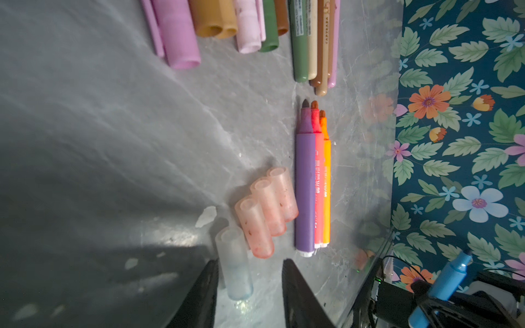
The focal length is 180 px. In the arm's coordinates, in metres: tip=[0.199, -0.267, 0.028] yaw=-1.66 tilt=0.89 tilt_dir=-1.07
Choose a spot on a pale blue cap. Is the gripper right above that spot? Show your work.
Pale blue cap: at (234, 264)
Going straight down, the gripper lands at: (241, 267)
Offset right in the image ≈ -0.004 m
Offset up in the image ≈ 0.003 m
Image right, in the arm's axes = (cos(yaw), sin(yaw)) = (cos(-1.66), sin(-1.66)) = (-0.089, -0.996)
Image up, in the arm's axes = (-sin(yaw), cos(yaw)) = (0.996, -0.089)
Move = offset right × image right + offset up × image up = -0.004 × (-0.089, -0.996) + 0.003 × (0.996, -0.089) = (0.003, 0.004) m
Target = tip + move = (0.199, -0.267) + (0.003, 0.004) = (0.202, -0.263) m
Distance to move = √(0.003² + 0.004²) = 0.005 m
Lined up (within 0.02 m)? 0.005 < 0.02, so yes
